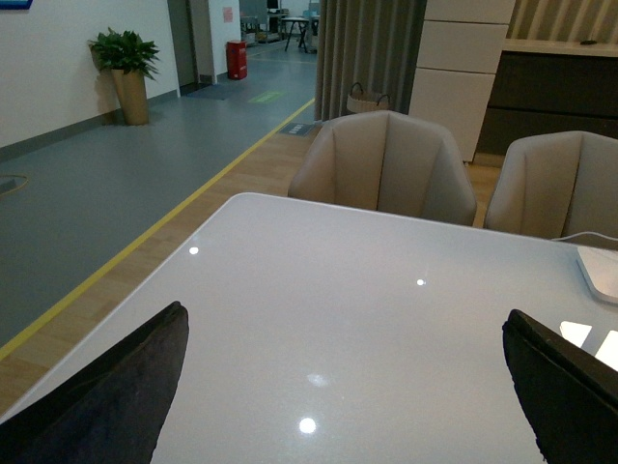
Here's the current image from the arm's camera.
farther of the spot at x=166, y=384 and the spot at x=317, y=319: the spot at x=317, y=319
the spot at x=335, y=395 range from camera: 46 centimetres
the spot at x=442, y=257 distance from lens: 74 centimetres
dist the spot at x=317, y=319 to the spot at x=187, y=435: 23 centimetres
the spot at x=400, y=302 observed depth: 61 centimetres
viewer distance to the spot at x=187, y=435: 41 centimetres
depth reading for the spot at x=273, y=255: 71 centimetres
